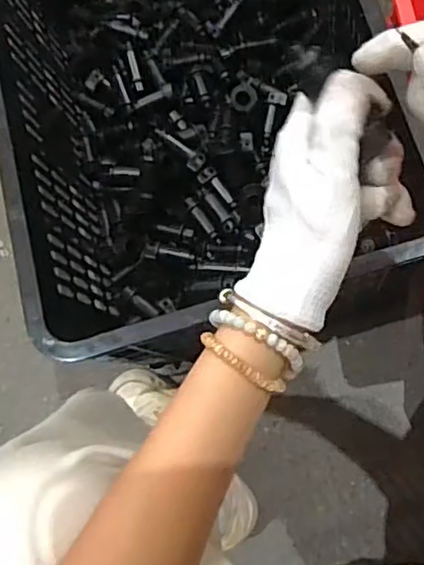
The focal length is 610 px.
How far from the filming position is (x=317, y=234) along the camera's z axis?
27.6 cm

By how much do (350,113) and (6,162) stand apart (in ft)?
1.233

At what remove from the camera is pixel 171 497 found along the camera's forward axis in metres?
0.288

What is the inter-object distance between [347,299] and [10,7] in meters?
0.509

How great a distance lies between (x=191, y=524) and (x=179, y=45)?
0.610 m

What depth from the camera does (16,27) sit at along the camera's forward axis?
2.191 ft

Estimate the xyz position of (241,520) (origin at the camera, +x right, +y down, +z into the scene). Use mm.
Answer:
(38, 262, 702)

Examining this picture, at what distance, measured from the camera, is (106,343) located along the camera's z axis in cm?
52.7

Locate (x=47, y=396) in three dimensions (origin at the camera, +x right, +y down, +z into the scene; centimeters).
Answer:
(-20.0, 14.0, 83.1)

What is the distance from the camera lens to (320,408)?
76.2 cm

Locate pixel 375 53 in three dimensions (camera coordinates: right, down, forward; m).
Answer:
(0.075, -0.105, 0.266)

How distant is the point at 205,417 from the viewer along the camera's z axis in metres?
0.293

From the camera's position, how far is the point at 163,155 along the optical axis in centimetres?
67.0

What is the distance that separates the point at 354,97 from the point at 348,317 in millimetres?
546

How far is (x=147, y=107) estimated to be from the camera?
74.0 cm

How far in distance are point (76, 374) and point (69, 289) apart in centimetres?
26.5

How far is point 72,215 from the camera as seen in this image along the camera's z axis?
0.666m

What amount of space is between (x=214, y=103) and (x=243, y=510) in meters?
0.470
